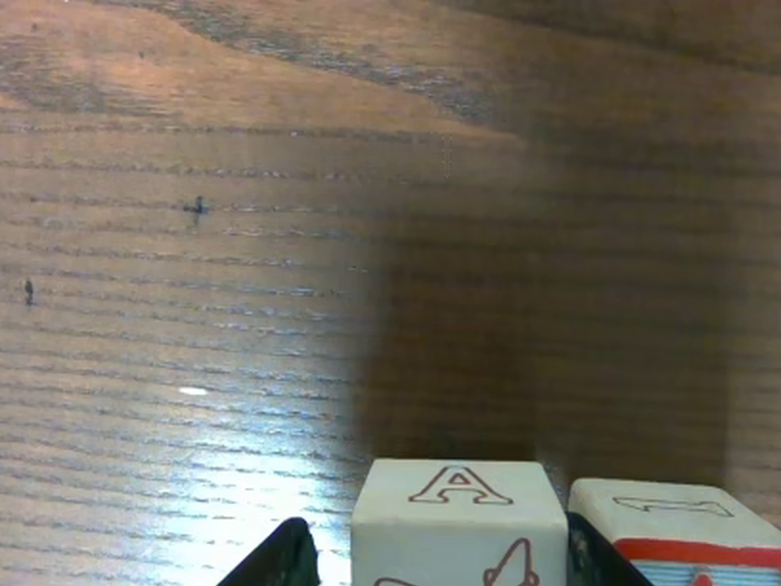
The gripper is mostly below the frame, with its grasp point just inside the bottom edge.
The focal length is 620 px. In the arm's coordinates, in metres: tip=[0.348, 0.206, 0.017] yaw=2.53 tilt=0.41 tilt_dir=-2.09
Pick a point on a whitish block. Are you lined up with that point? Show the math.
Whitish block: at (460, 527)
Where the gripper would land: (421, 570)
Error right in the picture ≈ 0.005 m
Error up in the picture ≈ 0.010 m
Picture right, in the arm's axes = (cos(yaw), sin(yaw)) = (cos(2.53), sin(2.53)) = (-0.819, 0.574)
Picture up, in the arm's axes = (-sin(yaw), cos(yaw)) = (-0.574, -0.819)
Move = error right · picture right + error up · picture up = 0.005 · (-0.819, 0.574) + 0.010 · (-0.574, -0.819) = (-0.010, -0.005) m
Target = tip + move = (0.348, 0.206) + (-0.010, -0.005) = (0.338, 0.201) m
Length of the move = √((-0.010)² + (-0.005)²) = 0.011 m
Lined up (within 0.02 m)? 0.011 < 0.02, so yes
